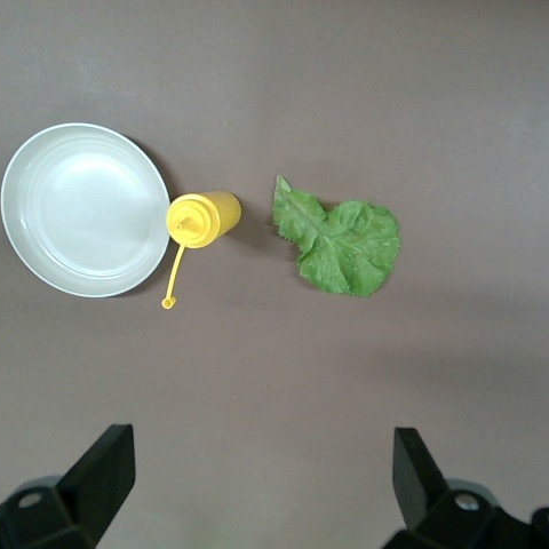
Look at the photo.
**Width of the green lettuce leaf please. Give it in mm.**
100 millimetres

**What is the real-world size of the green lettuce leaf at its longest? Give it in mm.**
144 millimetres

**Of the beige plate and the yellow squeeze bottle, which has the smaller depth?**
the yellow squeeze bottle

